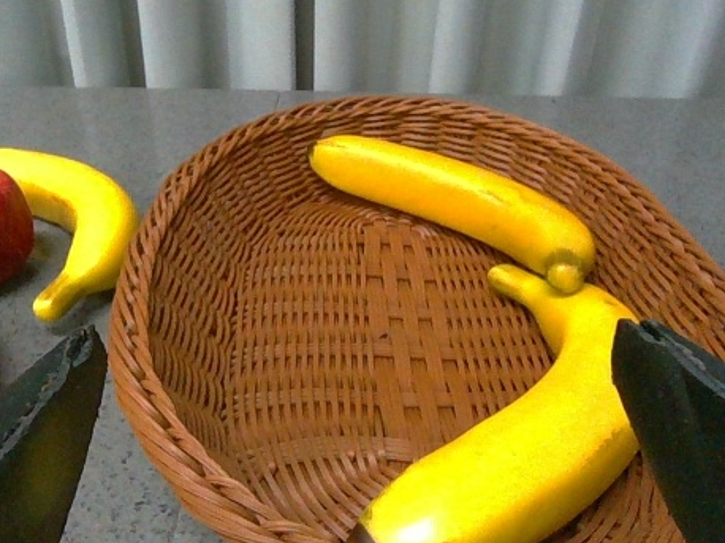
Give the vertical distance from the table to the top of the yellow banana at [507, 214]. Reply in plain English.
Measured up from the table, the highest point of the yellow banana at [507, 214] is at 5.7 cm.
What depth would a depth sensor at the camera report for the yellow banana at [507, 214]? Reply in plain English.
From the look of it, the yellow banana at [507, 214] is 34.4 cm from the camera.
